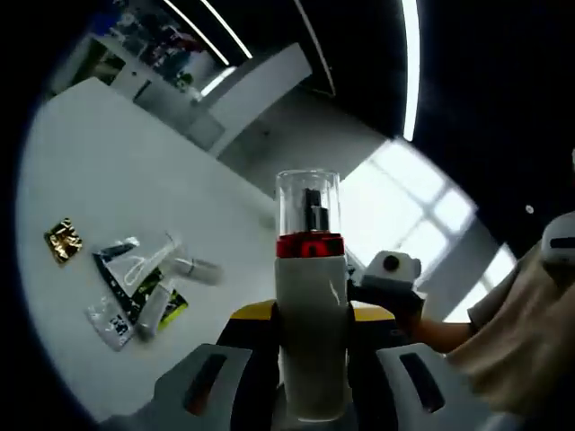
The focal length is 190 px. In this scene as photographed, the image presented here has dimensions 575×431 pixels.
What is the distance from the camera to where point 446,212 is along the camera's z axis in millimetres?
1996

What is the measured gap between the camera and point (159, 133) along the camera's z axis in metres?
0.59

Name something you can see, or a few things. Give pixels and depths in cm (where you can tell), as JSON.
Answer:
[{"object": "small gold packet", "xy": [62, 241]}, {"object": "small silvery bottle", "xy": [199, 268], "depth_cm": 31.5}, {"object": "white table", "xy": [116, 180]}, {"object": "white bottle", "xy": [311, 338], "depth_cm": 8.3}, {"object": "beige sleeve", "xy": [522, 332]}, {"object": "white tube", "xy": [154, 260], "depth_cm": 23.2}]

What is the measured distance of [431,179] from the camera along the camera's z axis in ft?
7.06

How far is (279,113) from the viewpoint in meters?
3.10

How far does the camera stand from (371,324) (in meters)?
0.08

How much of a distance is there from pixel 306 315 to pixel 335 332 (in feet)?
0.06

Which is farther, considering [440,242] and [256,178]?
[256,178]

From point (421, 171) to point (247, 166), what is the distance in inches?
106.67

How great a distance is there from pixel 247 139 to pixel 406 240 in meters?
3.05

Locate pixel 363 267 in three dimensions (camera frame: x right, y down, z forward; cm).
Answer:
(69.5, 56.0, 221.3)

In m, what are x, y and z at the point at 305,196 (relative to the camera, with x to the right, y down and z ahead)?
(-0.001, -0.012, 0.094)

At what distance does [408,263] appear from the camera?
0.24m

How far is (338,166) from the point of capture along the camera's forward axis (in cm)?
260.9

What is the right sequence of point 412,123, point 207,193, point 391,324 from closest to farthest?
point 391,324
point 207,193
point 412,123

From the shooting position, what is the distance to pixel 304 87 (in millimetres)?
3144

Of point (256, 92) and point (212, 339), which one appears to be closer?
point (212, 339)
